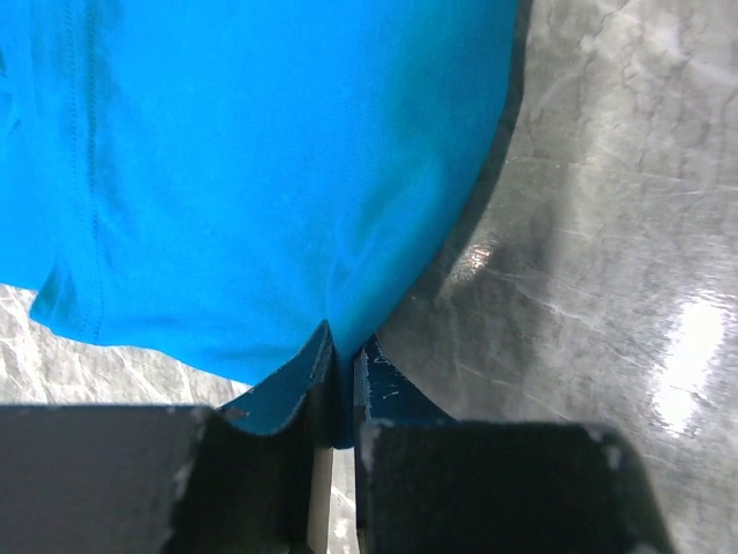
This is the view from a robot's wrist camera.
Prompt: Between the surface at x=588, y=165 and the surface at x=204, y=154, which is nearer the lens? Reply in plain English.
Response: The nearer one is the surface at x=588, y=165.

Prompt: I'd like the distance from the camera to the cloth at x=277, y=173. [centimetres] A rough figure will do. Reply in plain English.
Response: 15 cm or so.

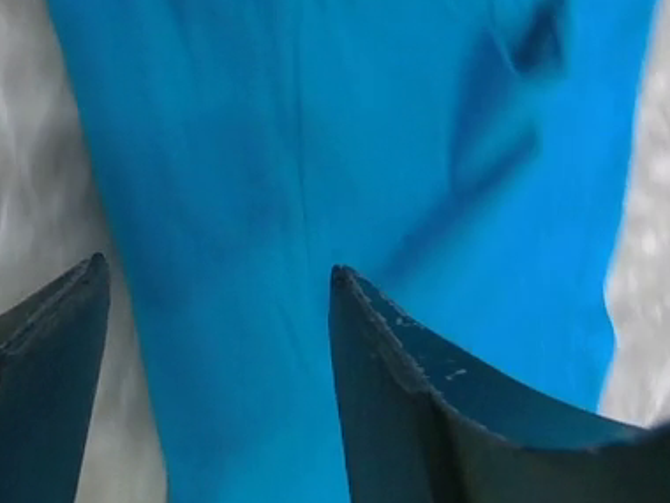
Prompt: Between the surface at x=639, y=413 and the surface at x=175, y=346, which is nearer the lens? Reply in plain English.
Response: The nearer one is the surface at x=175, y=346.

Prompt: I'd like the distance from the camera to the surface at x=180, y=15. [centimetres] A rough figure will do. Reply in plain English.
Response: 17 cm or so.

